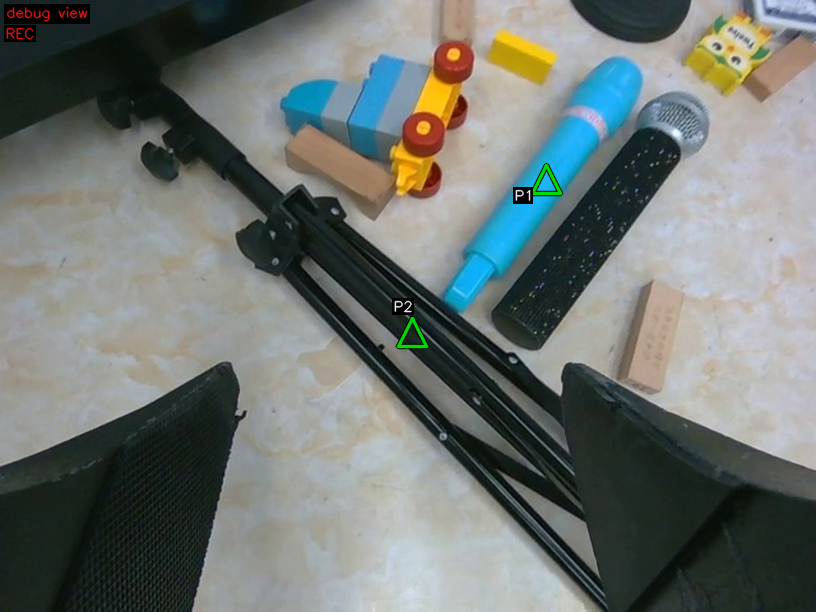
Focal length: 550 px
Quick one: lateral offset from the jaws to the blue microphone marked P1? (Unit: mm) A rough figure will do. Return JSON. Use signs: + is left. {"left_mm": -99}
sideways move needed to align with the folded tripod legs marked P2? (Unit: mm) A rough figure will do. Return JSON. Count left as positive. {"left_mm": -7}
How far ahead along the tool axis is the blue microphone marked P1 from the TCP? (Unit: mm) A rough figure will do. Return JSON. {"answer_mm": 227}
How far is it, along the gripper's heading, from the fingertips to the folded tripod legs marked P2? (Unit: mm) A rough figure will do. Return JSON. {"answer_mm": 112}
